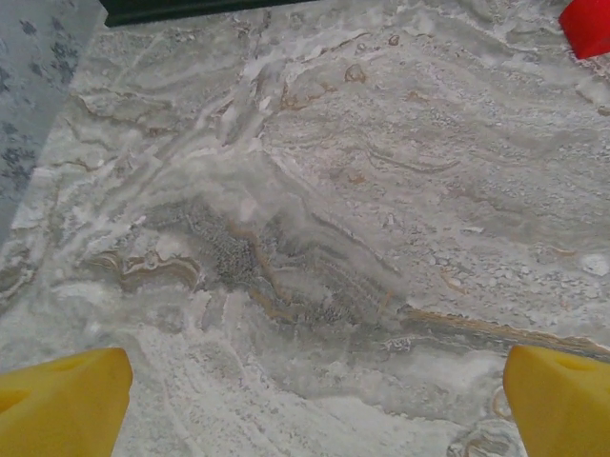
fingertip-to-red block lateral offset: right by 14 centimeters
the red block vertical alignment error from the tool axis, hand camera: up by 9 centimeters
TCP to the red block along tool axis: 16 centimeters
